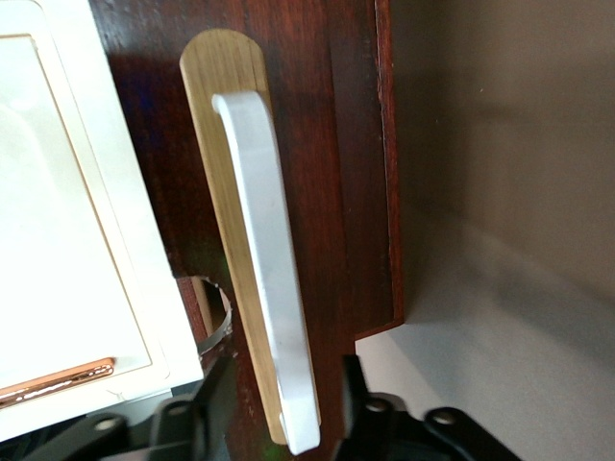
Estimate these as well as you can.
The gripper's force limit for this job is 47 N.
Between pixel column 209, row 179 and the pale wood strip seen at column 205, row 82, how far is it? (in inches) 1.4 inches.
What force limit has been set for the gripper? 47 N
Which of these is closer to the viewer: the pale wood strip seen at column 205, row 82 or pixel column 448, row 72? The pale wood strip seen at column 205, row 82.
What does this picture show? A white handle on a pale wooden backing is fixed to a dark reddish-brown wood surface, with a white panel to the left and black gripper fingers at the bottom.
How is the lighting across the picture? Uneven, very bright on the left
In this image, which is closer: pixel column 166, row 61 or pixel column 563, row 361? Pixel column 166, row 61.
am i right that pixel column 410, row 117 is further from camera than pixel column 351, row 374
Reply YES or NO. YES.
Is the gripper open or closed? Open, with its fingers apart
